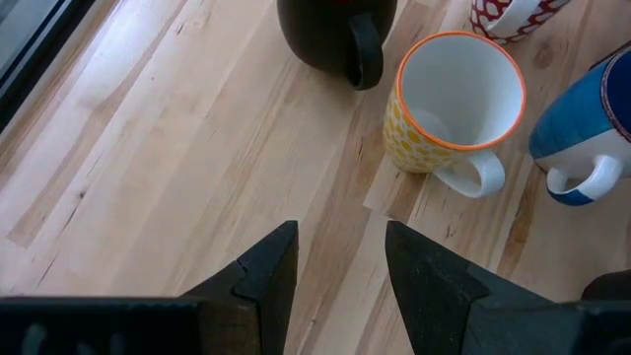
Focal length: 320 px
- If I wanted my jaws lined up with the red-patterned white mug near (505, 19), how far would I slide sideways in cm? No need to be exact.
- right: 14 cm
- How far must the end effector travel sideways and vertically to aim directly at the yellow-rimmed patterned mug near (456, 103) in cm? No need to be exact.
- right: 11 cm, up: 2 cm
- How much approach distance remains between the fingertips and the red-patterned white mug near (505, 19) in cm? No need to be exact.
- 19 cm
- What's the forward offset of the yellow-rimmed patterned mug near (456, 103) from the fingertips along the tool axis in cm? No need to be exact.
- 18 cm
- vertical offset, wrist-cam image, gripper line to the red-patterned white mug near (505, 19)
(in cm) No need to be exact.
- up: 9 cm
